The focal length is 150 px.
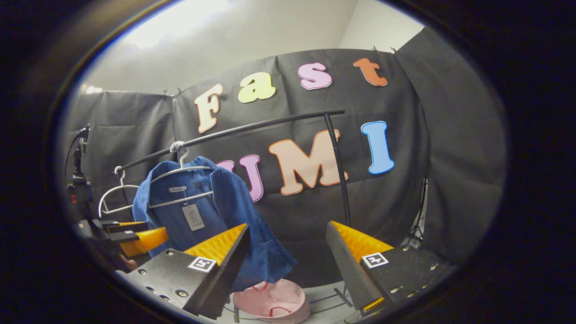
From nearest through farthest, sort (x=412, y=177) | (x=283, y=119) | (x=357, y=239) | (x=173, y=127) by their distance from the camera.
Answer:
1. (x=357, y=239)
2. (x=283, y=119)
3. (x=412, y=177)
4. (x=173, y=127)

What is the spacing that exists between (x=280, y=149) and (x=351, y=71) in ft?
2.543

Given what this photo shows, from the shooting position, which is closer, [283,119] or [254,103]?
[283,119]

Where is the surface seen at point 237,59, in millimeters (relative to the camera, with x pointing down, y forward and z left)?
(-912, 841, 393)

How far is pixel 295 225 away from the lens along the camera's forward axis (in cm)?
76.9

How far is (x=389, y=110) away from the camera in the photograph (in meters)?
0.711

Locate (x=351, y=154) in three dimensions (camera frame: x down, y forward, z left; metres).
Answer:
(-0.047, 0.726, -0.329)

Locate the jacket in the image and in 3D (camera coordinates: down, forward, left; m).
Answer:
[201, 216], at (0.196, 0.385, 0.273)

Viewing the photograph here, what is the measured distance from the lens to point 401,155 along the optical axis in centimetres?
69.3

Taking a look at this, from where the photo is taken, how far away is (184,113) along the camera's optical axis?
2.813 feet

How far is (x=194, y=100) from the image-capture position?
0.857 metres

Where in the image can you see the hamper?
(273, 307)

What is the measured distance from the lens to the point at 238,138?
2.620ft

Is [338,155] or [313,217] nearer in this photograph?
[338,155]

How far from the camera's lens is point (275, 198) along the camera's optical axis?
0.786 metres

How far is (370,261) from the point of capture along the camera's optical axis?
6.0 cm

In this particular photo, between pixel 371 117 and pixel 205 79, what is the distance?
47.97 inches

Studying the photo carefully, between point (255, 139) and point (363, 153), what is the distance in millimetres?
590

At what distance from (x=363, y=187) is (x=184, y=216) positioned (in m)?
0.810
